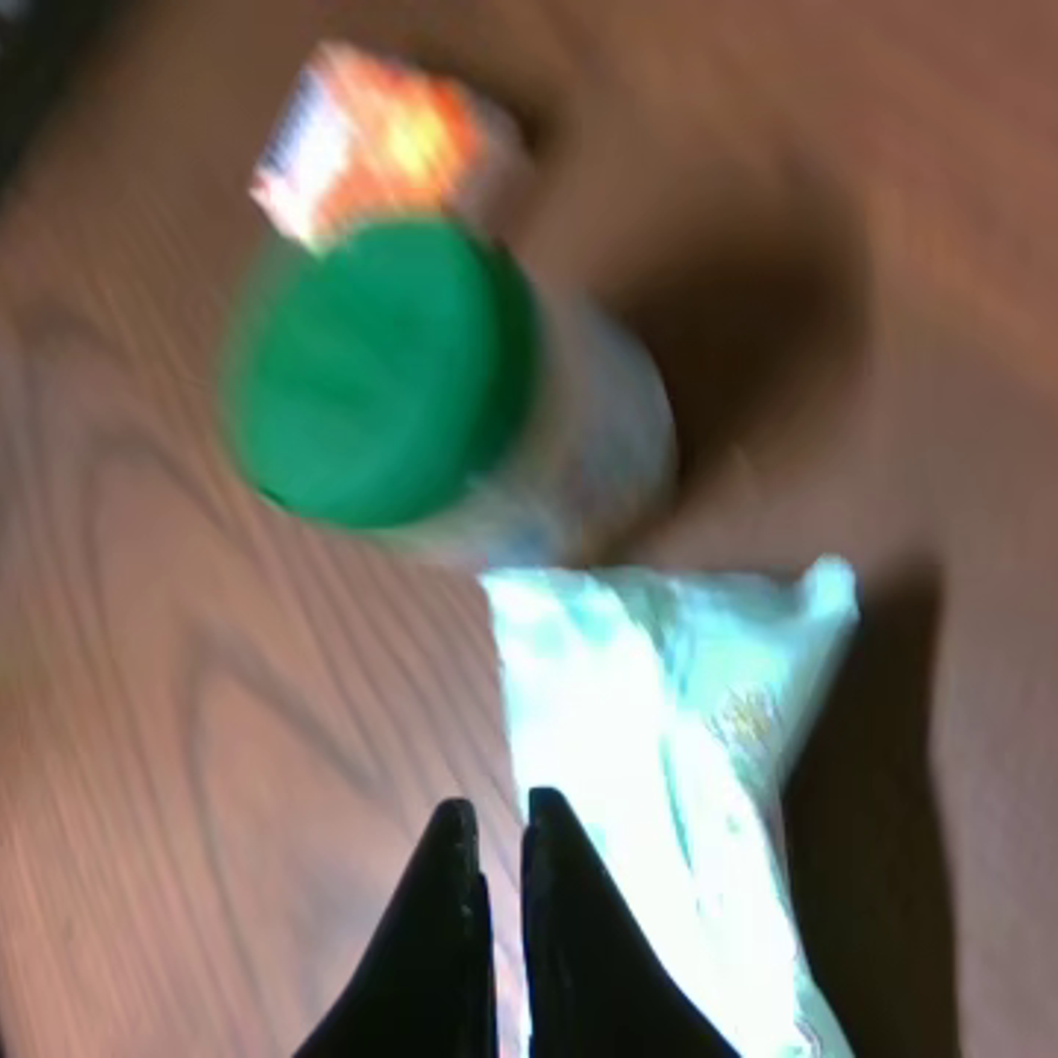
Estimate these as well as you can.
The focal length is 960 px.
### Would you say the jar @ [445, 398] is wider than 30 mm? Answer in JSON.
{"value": true}

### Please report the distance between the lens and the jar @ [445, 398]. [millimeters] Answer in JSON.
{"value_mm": 163}

